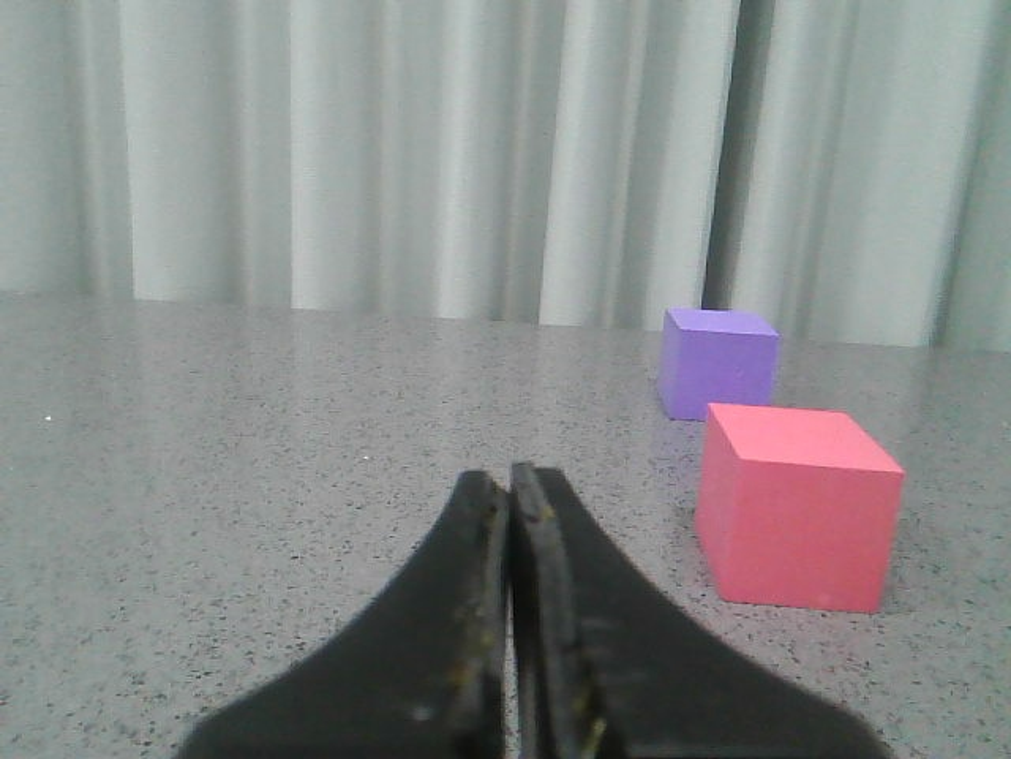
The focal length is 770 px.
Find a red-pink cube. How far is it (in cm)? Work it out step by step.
Pixel: (798, 490)
Endpoints: (698, 498), (897, 516)
Span in pixels = √((897 - 698)² + (516 - 498)²) = 200 px
Real span ≈ 7.9 cm
Depth = focal length × real span / span in pixels = 770 × 7.9 / 200 = 30.4 cm
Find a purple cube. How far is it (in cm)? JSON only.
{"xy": [717, 359], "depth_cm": 47.9}
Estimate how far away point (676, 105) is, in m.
0.676
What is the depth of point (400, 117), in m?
0.702
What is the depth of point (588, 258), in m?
0.710
